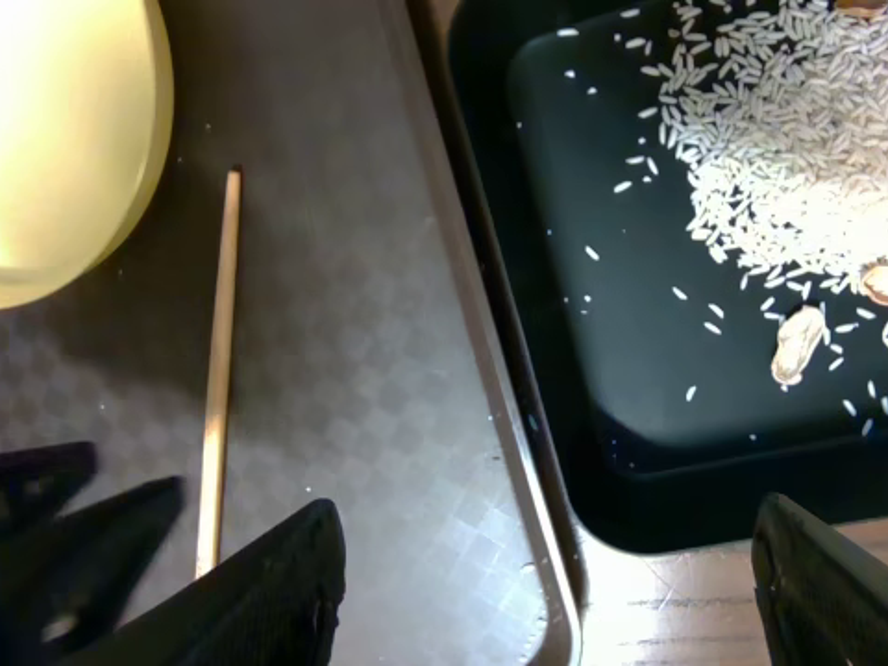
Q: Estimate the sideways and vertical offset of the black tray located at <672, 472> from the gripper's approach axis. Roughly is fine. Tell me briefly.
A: Go 51 mm to the right and 72 mm down.
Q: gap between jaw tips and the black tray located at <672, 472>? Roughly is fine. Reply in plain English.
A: Straight-line range from the fingertips to the black tray located at <672, 472>: 143 mm.
